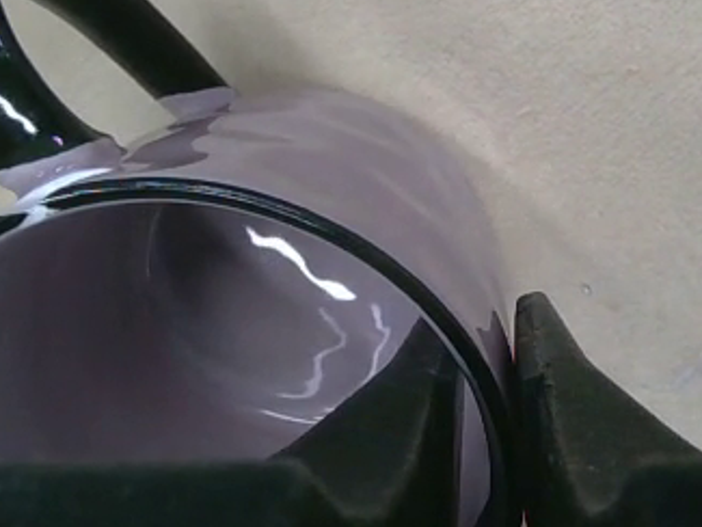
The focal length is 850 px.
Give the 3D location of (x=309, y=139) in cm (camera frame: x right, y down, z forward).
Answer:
(-0.6, -2.0, 13.8)

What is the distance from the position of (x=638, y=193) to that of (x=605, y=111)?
0.02 m

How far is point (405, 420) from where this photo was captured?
0.301 ft

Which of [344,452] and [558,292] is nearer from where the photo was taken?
[344,452]

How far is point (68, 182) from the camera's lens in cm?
11.5

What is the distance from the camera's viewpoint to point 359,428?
0.295ft

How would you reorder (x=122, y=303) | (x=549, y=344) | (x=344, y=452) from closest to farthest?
(x=344, y=452)
(x=549, y=344)
(x=122, y=303)

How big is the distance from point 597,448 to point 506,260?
0.12m

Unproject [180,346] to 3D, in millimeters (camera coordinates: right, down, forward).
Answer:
(-33, 16, 178)

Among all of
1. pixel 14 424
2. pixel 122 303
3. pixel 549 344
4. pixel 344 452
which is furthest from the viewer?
pixel 122 303

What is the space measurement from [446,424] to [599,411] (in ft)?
0.06

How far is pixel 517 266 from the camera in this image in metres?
0.20

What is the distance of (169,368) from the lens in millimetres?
175

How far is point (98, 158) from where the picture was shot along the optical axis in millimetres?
117

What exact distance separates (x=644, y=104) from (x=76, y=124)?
0.12 m

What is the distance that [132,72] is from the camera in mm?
151

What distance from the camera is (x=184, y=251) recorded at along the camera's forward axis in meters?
0.17

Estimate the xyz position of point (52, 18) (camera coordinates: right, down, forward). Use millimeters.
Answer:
(-64, -53, 194)

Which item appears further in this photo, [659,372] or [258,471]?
[659,372]

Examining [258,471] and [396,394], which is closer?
[258,471]

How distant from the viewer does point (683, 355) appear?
0.20 meters

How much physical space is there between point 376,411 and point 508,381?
17mm

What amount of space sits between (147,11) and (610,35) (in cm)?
9.3
